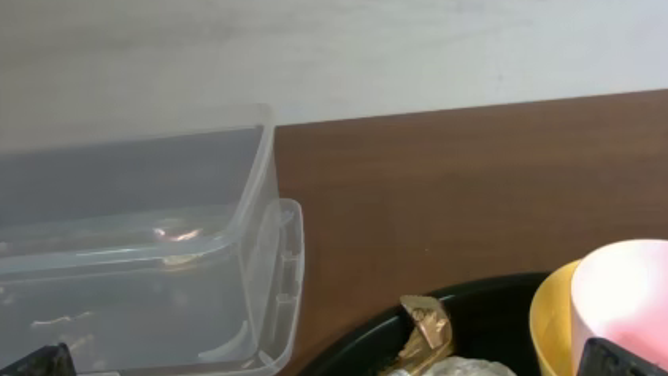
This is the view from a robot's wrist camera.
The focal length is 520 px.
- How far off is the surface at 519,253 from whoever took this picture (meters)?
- 0.379 meters.
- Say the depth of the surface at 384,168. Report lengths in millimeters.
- That's 510 millimeters.
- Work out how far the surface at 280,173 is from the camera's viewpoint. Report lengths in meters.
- I'd say 0.530 meters.
